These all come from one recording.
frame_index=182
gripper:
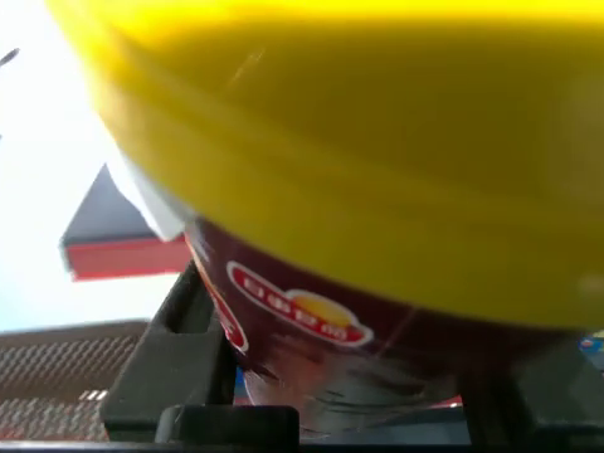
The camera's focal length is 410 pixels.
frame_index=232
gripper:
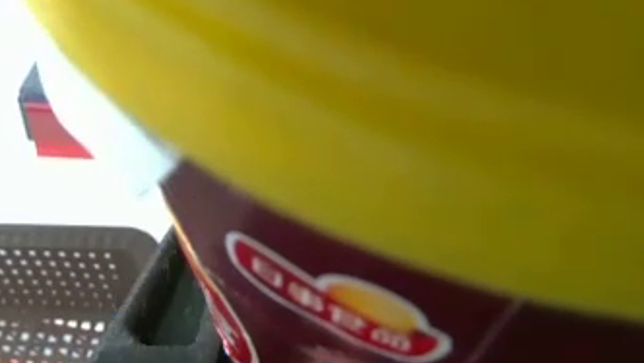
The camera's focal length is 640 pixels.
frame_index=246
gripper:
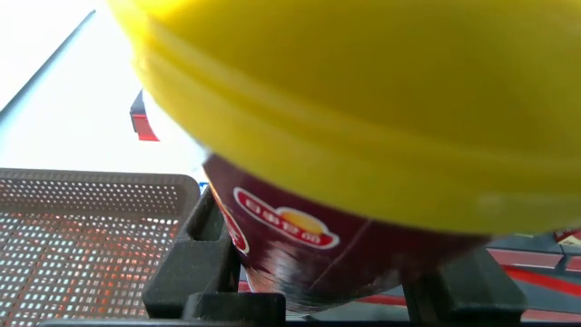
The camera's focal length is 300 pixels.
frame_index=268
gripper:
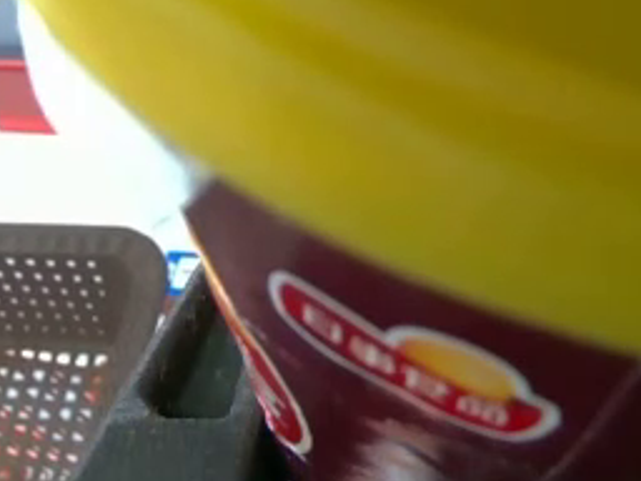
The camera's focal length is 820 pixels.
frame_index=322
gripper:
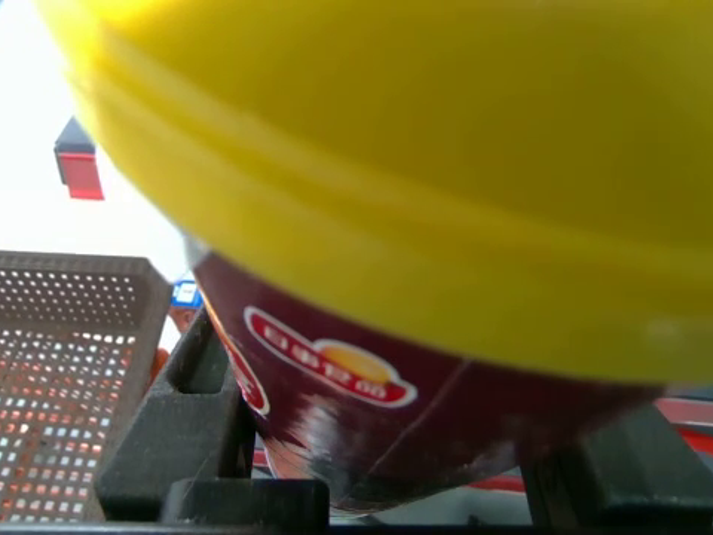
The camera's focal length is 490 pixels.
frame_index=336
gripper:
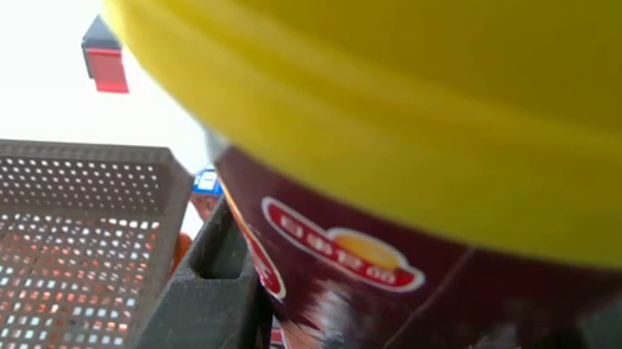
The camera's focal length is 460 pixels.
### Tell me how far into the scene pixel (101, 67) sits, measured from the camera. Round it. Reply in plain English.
The depth of pixel (101, 67) is 42 centimeters.

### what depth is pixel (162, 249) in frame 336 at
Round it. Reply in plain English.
The distance between the lens and pixel (162, 249) in frame 336 is 36 centimeters.

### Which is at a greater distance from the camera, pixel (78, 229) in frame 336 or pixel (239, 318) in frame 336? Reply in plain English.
For pixel (78, 229) in frame 336 versus pixel (239, 318) in frame 336, the deeper object is pixel (78, 229) in frame 336.

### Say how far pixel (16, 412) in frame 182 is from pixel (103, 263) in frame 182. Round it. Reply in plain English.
Straight-line distance, pixel (16, 412) in frame 182 to pixel (103, 263) in frame 182: 18 centimeters.

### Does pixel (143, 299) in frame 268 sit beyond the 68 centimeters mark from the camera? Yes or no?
no

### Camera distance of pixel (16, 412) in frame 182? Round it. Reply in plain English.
Looking through the camera, pixel (16, 412) in frame 182 is about 43 centimeters away.

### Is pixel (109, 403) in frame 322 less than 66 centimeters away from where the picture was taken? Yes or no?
yes

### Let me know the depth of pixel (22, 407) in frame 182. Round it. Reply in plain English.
Relative to the camera, pixel (22, 407) in frame 182 sits at a depth of 43 centimeters.

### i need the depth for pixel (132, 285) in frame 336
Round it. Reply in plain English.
Measured from the camera, pixel (132, 285) in frame 336 is 43 centimeters away.

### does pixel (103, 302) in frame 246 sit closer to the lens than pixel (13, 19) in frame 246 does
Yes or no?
yes

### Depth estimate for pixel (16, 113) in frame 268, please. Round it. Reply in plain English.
Pixel (16, 113) in frame 268 sits 45 centimeters from the camera.

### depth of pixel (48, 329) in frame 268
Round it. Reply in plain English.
Pixel (48, 329) in frame 268 lies at roughly 46 centimeters from the camera.

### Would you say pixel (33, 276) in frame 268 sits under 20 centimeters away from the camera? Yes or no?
no

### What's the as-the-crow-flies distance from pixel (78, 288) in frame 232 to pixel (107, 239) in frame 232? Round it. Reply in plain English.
A straight line from pixel (78, 288) in frame 232 to pixel (107, 239) in frame 232 would be 5 centimeters long.

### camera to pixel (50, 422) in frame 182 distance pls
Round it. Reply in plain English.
Pixel (50, 422) in frame 182 sits 42 centimeters from the camera.

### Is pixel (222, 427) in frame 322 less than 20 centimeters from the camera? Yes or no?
yes

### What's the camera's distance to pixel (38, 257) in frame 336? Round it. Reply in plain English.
Pixel (38, 257) in frame 336 lies at roughly 44 centimeters from the camera.

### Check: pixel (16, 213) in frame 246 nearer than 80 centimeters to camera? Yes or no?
yes

